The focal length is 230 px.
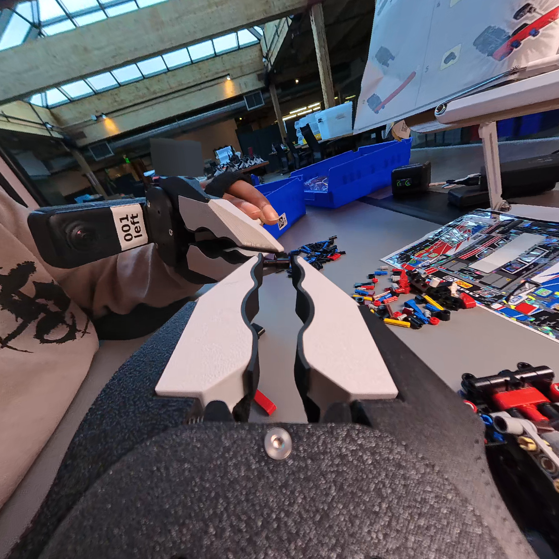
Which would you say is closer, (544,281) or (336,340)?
(336,340)

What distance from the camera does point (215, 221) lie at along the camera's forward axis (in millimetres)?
164

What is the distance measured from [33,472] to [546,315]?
1.523 feet

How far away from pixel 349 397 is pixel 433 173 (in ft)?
10.78

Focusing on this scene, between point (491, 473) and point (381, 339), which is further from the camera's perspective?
point (491, 473)

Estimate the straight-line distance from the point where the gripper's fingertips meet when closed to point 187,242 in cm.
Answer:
10.5

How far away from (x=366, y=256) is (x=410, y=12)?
0.30 metres

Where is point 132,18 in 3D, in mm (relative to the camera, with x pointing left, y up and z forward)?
(2270, 4043, 3632)

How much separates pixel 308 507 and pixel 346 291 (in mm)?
275

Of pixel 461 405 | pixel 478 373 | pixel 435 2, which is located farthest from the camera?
pixel 435 2

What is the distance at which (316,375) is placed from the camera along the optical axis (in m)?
0.07

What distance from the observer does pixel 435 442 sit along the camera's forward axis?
0.175 feet

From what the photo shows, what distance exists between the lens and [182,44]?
154.84 inches

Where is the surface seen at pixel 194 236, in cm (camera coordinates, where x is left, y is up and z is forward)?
(7.8, 4.0, 21.6)

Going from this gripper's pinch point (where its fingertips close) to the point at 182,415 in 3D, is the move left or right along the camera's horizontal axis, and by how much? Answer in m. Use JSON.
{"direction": "left", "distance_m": 0.024}

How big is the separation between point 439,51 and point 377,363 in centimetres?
36.5

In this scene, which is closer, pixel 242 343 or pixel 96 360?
pixel 242 343

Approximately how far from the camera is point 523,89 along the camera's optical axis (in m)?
0.20

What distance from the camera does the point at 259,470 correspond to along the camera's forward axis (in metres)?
0.05

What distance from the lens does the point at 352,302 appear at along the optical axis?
0.315ft

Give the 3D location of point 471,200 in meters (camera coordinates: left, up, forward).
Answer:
(-0.327, 0.135, 0.400)

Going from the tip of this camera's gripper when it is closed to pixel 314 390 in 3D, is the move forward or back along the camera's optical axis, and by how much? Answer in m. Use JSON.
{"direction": "back", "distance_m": 0.081}

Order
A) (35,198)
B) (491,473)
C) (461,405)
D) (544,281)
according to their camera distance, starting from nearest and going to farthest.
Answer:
(461,405)
(491,473)
(544,281)
(35,198)

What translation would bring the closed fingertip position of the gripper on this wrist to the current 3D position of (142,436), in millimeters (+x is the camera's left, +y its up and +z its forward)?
(32, -51, -99)

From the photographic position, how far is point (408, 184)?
546 millimetres

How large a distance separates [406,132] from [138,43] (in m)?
5.46

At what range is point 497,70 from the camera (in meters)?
0.21
